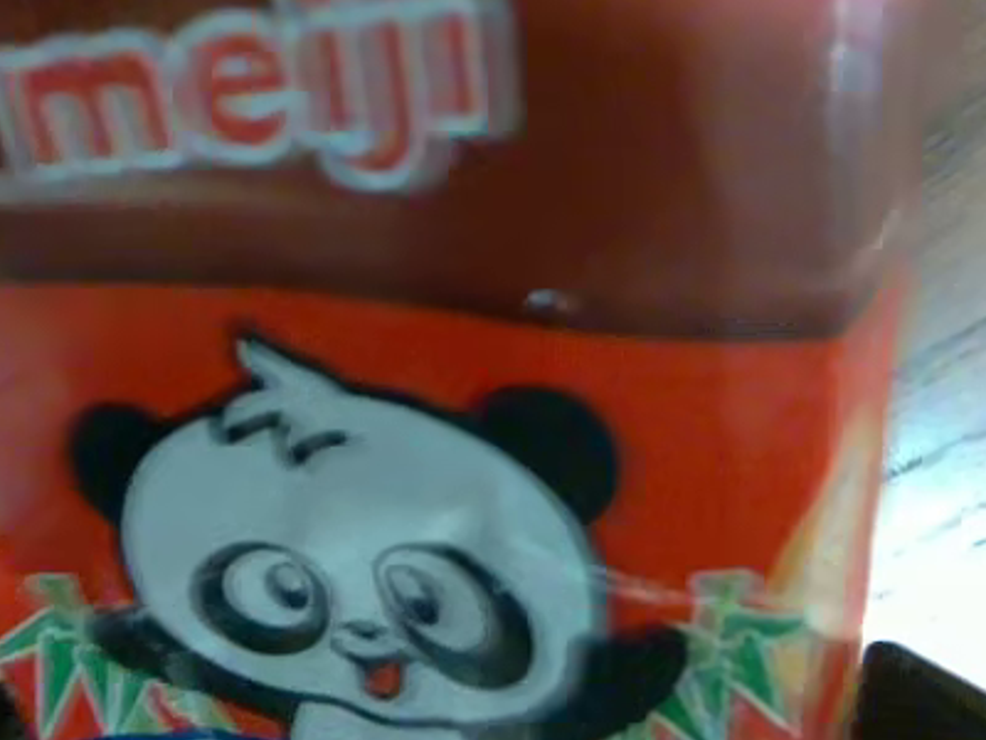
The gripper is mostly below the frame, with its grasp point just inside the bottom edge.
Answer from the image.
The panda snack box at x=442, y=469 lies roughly 6.2 centimetres from the fingertips.
